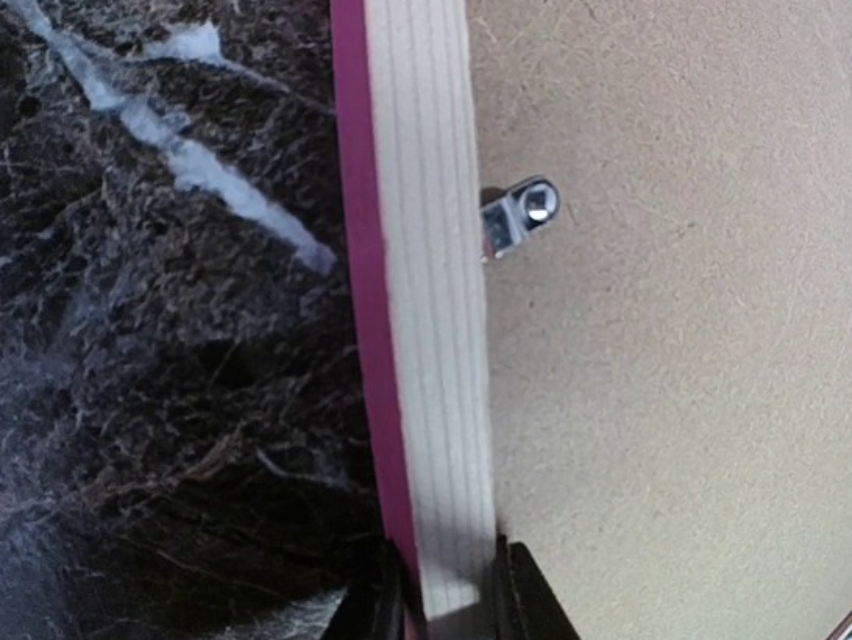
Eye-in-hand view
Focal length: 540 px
How far forward until the jaws are level with the small metal clip located at (528, 206)? Measured along the approach axis, the fingertips are short of the small metal clip located at (528, 206) by 18 mm.
lateral/vertical alignment correction for the small metal clip located at (528, 206) To center the small metal clip located at (528, 206) on the tool axis, the gripper moves 12 mm to the right and 64 mm up.
